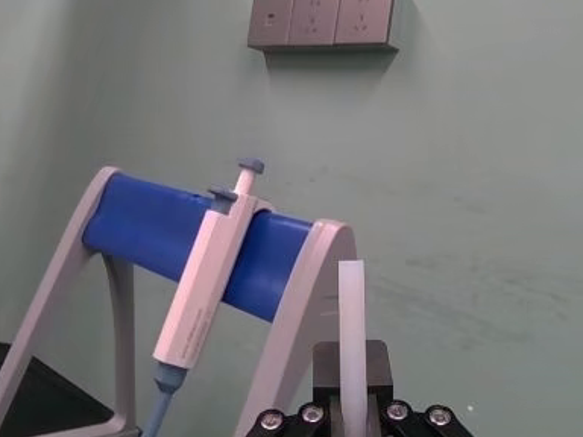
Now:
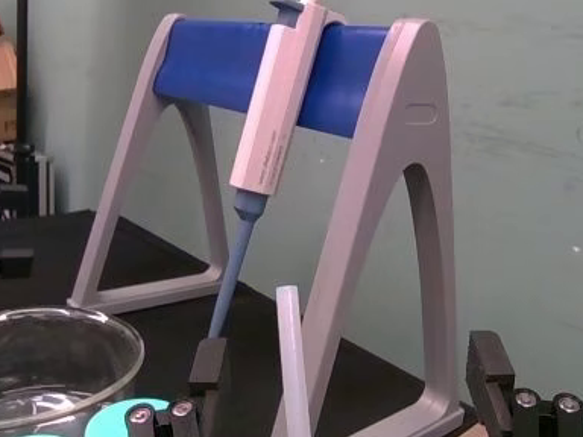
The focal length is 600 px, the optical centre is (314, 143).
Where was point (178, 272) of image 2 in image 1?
[81, 421]
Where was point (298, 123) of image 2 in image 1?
[222, 300]
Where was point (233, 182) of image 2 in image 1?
[156, 355]
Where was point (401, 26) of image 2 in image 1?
[322, 226]
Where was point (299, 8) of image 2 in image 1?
[233, 197]
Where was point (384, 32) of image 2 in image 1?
[307, 228]
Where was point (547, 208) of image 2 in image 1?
[445, 366]
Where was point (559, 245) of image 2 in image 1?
[455, 403]
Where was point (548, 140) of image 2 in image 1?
[448, 301]
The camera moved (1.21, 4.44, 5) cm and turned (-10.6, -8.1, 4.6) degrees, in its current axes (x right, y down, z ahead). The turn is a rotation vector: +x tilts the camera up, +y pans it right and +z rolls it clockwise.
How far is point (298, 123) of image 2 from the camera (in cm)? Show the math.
Same point in image 1: (222, 300)
Lens distortion: small
With the camera's turn undone = (222, 300) rotated by (10.6, 8.1, -4.6) degrees = (317, 188)
Parallax in y = 188 - 123 = 65 px
Pixels from centre = 188 - 143 = 45 px
Depth = (focal length * move down - pixels from centre * move ahead) / parallax = (600 * 4.44 - 45 * 5) / 65 = (2664 - 225) / 65 = 2439 / 65 = 37.5 cm
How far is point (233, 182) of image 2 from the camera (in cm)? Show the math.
Same point in image 1: (156, 355)
Lens distortion: small
With the camera's turn undone = (156, 355) rotated by (10.6, 8.1, -4.6) degrees = (261, 241)
Parallax in y = 241 - 182 = 59 px
Pixels from centre = 241 - 143 = 98 px
Depth = (focal length * move down - pixels from centre * move ahead) / parallax = (600 * 4.44 - 98 * 5) / 59 = (2664 - 490) / 59 = 2174 / 59 = 36.8 cm
